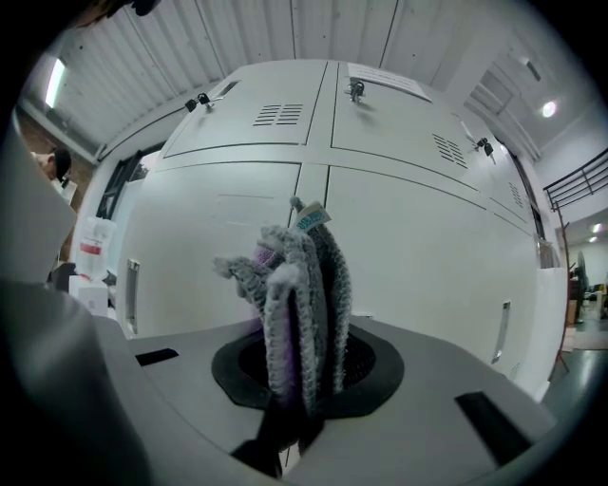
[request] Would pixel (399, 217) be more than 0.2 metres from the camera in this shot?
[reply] no
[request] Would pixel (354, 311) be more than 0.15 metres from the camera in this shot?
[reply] no
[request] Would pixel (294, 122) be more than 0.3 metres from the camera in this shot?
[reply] no
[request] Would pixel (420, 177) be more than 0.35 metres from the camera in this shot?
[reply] no
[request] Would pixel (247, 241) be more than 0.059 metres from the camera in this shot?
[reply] yes
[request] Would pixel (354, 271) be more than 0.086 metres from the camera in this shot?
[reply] yes
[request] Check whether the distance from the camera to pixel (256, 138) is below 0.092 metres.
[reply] no
